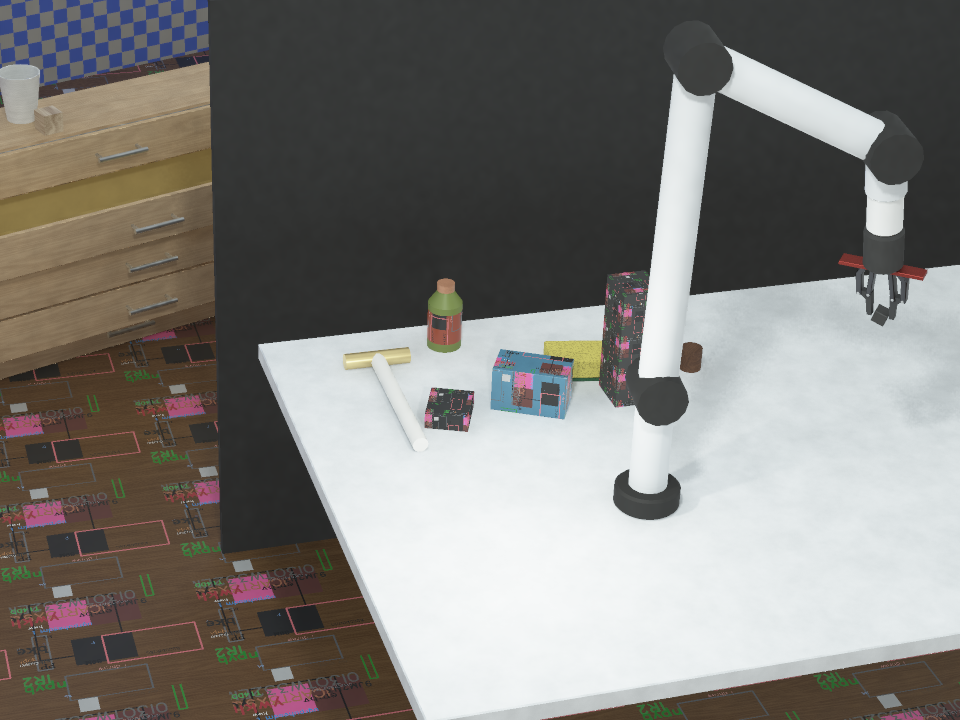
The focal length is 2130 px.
Find the depth of the bottle at (444, 318). Answer in cm. Reply in plain English. Answer: 356 centimetres.
Which one is more in the foreground, the spot at pixel (547, 192) or the box at (532, 384)? Reply in plain English. Answer: The box at (532, 384) sits closer.
Looking at this photo, what's the depth of the spot at pixel (496, 389) (cm)? Reply in plain English. Answer: 341 centimetres.
Do you think the spot at pixel (246, 101) or the spot at pixel (648, 488) is closer to the camera? Reply in plain English. Answer: The spot at pixel (648, 488).
